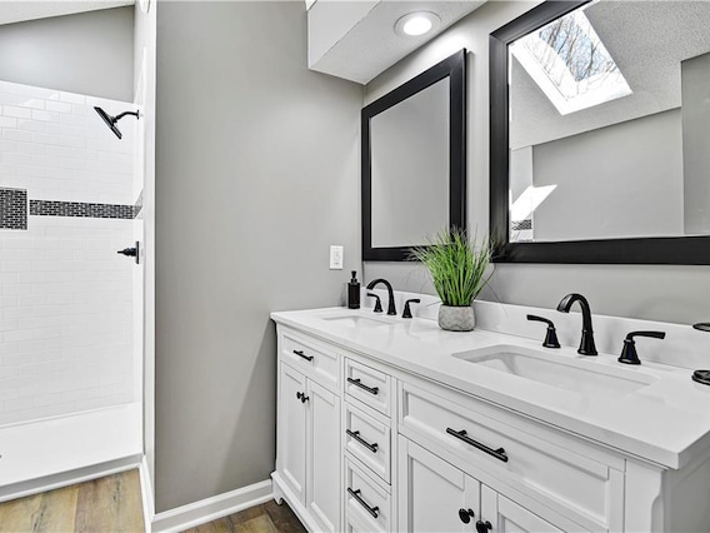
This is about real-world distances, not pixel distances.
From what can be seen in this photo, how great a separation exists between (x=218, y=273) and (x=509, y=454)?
136 cm

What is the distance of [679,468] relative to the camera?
60 cm

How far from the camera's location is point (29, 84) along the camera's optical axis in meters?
2.50

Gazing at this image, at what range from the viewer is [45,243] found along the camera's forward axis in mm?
2581

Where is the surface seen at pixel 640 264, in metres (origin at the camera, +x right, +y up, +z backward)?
(0.81, 0.01, -1.17)

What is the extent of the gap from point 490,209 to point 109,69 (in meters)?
2.81

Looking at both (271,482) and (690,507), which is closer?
(690,507)

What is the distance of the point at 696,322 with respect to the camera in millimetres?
1057

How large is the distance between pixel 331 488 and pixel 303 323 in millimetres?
614

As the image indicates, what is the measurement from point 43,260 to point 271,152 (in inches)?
74.1

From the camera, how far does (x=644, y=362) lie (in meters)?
1.10

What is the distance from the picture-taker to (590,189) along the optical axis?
128 cm

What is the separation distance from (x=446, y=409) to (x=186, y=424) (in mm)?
1223

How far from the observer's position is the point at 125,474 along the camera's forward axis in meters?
2.08

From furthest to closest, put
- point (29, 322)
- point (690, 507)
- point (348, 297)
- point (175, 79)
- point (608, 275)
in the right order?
point (29, 322) > point (348, 297) > point (175, 79) > point (608, 275) > point (690, 507)

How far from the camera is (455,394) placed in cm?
95

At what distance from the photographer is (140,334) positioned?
7.31 feet

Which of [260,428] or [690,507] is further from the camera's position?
[260,428]

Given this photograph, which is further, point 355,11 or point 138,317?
point 138,317

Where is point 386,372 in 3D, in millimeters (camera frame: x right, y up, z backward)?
(92, -311, -1178)

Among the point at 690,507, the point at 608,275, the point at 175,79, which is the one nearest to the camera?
the point at 690,507

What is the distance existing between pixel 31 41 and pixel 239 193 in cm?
205

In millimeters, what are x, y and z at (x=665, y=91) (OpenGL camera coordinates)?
(842, 474, -1118)
